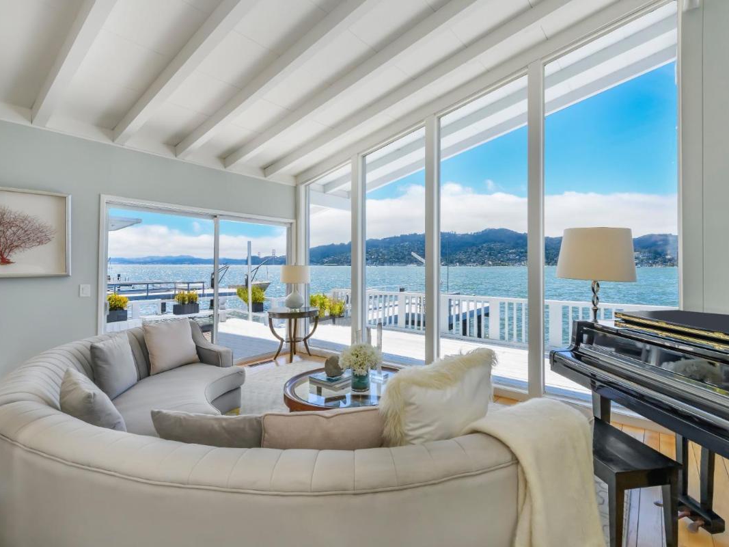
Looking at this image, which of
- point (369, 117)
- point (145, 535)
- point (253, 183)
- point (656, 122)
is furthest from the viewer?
point (253, 183)

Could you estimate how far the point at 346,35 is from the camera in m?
2.78

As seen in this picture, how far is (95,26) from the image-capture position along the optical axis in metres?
2.20

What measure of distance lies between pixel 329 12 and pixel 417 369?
99.4 inches

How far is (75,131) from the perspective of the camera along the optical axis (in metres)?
3.35

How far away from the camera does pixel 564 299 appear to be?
3.32 meters

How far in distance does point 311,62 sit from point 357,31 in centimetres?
49

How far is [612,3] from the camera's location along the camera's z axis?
107 inches

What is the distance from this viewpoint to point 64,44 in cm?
249

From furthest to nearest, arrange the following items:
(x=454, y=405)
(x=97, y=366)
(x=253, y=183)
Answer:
(x=253, y=183)
(x=97, y=366)
(x=454, y=405)

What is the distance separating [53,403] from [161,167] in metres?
3.16

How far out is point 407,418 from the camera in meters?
1.12

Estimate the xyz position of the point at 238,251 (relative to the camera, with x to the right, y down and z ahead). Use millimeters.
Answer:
(-1642, -284, 4739)

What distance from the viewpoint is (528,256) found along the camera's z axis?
127 inches

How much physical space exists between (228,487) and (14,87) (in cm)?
374

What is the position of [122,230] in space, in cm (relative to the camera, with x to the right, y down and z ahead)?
(-247, -44, 373)

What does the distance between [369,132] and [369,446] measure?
12.9 ft

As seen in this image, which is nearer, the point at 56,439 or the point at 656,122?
the point at 56,439

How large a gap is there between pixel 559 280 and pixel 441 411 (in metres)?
2.64

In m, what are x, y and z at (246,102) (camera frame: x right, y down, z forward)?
(-1.04, -1.52, 3.20)

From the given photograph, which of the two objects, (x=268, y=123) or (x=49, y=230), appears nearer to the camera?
(x=49, y=230)

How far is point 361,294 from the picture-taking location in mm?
4659

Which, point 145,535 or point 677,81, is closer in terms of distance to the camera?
point 145,535
